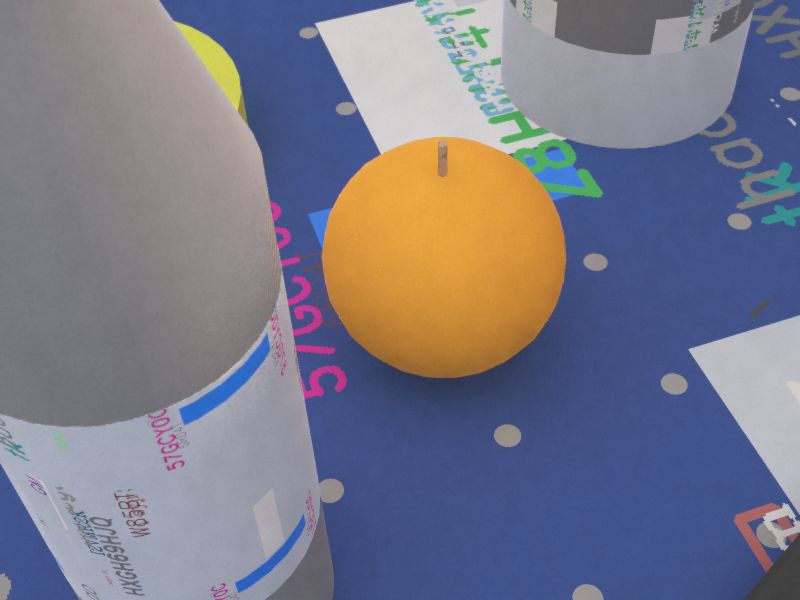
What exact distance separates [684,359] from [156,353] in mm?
198

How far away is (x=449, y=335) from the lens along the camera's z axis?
280mm

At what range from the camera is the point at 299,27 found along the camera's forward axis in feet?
1.441

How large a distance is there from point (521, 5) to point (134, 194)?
24.8 centimetres

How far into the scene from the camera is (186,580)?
21.0 cm

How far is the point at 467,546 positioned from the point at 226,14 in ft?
0.863

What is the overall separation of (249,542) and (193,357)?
0.193 feet

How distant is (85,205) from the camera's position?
0.145 meters

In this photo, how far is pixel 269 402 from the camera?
19.3 cm

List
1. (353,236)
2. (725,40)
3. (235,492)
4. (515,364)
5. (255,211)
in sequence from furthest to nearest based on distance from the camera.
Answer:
(725,40) → (515,364) → (353,236) → (235,492) → (255,211)

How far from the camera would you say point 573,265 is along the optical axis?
13.62 inches

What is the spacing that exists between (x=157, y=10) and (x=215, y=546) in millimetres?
103

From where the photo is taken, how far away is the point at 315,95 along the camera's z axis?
0.409 m

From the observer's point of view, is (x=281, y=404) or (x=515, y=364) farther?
(x=515, y=364)

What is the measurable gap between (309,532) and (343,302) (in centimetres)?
7.4

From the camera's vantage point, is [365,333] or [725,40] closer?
[365,333]

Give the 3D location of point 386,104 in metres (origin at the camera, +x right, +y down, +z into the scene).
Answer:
(-0.005, -0.073, 0.404)

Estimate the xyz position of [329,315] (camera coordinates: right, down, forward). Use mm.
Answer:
(-22, 5, 336)

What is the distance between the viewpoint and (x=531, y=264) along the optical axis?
0.280m

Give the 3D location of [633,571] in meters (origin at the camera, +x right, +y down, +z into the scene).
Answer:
(0.060, 0.069, 0.275)

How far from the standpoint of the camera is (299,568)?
23.7 centimetres

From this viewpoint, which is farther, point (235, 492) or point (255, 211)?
point (235, 492)

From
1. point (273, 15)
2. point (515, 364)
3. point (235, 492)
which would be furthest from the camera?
point (273, 15)
